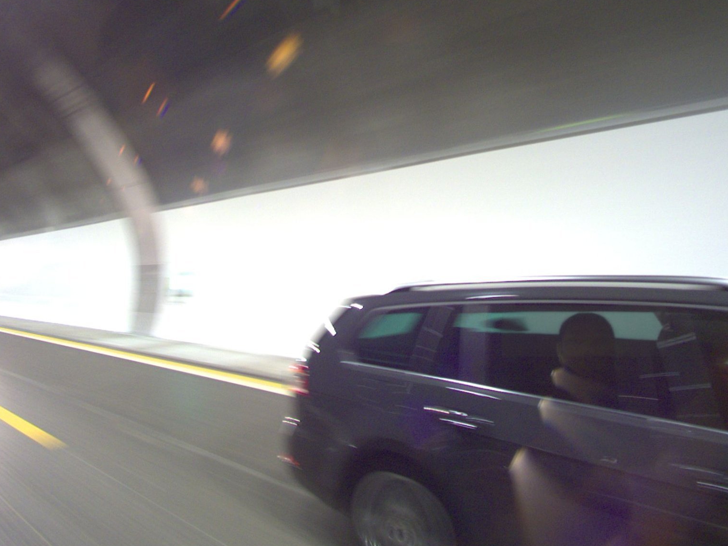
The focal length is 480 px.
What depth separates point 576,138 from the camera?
5.74 meters

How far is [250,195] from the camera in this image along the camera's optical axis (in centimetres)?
912

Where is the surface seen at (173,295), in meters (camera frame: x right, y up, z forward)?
(-4.58, -0.53, 11.10)

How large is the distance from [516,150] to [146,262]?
9467 millimetres

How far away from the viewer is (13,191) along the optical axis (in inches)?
599

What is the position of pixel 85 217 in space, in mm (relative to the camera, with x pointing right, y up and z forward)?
(-8237, 1600, 13426)

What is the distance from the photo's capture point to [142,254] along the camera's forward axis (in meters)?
12.0

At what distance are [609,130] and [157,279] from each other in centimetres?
1013

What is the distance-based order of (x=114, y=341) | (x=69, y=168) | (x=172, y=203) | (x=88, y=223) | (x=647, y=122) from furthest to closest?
(x=88, y=223) > (x=69, y=168) > (x=172, y=203) > (x=114, y=341) > (x=647, y=122)

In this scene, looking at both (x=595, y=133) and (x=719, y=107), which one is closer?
(x=719, y=107)

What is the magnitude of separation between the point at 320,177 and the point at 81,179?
827 cm

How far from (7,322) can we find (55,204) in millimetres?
4103

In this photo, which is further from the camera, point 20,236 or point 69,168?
point 20,236

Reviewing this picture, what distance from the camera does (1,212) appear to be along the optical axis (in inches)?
666

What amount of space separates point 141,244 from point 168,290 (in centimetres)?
169

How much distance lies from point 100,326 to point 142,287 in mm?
2300

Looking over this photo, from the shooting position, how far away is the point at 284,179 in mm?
8493

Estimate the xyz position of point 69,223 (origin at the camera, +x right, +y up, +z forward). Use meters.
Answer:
(-9.28, 1.53, 14.26)

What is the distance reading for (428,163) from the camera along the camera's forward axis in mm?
6843

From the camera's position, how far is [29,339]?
10.9 meters

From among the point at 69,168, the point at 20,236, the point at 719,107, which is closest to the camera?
the point at 719,107

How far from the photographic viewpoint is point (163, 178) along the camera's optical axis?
1049 cm

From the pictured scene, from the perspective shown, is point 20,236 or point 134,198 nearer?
point 134,198
